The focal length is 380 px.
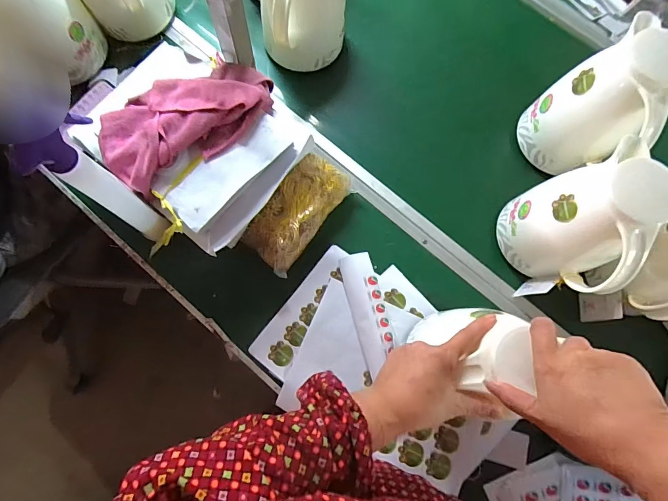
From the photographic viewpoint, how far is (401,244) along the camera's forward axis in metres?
0.62

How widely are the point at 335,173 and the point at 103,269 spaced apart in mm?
779

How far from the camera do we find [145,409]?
1135 mm

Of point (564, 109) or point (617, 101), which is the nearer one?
point (617, 101)

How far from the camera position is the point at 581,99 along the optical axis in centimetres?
55.9

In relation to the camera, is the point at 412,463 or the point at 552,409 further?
the point at 412,463

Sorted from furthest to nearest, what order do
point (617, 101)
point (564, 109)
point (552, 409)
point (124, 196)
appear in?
point (564, 109) > point (617, 101) > point (124, 196) > point (552, 409)

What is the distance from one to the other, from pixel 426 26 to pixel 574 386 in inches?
30.31

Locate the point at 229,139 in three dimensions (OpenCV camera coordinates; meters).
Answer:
(-0.142, -0.150, 0.500)

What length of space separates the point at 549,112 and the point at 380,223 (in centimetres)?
31.6

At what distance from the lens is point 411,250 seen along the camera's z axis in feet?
2.05

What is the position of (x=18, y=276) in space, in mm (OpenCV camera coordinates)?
(-537, 44, 614)

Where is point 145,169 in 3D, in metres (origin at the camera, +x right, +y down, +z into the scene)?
(-0.242, -0.104, 0.469)

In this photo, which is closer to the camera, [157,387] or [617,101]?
[617,101]

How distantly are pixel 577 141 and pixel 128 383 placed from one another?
48.18 inches

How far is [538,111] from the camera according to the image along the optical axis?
63.0cm

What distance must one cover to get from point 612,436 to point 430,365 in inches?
5.78

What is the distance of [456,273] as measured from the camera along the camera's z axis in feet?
2.06

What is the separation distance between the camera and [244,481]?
281 mm

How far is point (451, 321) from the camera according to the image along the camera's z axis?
0.57 meters

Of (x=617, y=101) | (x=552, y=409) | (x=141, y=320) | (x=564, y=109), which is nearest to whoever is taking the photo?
(x=552, y=409)

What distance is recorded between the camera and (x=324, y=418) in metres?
0.33

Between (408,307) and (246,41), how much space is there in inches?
18.03
